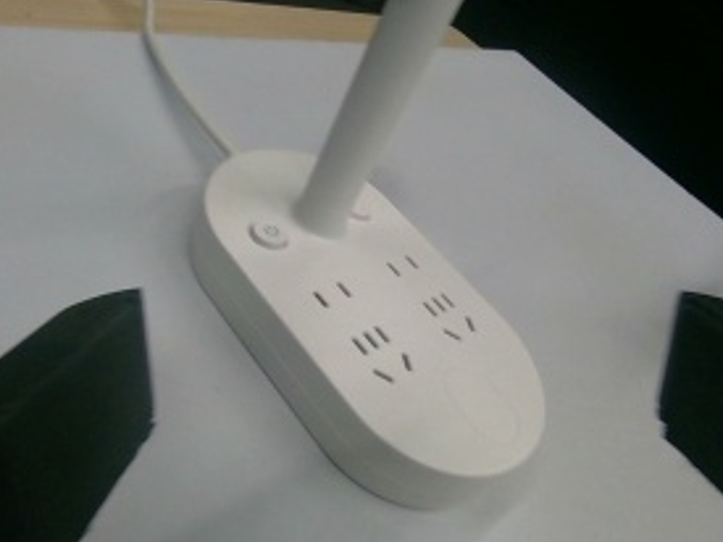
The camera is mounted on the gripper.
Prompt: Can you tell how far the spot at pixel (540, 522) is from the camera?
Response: 0.229 m.

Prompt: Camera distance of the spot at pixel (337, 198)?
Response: 0.233 m.

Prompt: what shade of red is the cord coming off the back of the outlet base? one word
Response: White

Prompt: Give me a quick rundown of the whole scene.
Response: A white oval base with power outlets and a power button sits on a pale surface, with a white pole rising from it and a cord running off behind. Dark gripper fingers show at the left and right edges. There's a light wood-toned strip along the top and a dark area at the upper right.

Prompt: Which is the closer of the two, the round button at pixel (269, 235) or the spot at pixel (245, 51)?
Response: The round button at pixel (269, 235).

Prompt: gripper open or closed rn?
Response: The gripper is open.

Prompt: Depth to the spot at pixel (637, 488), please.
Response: 0.265 m.

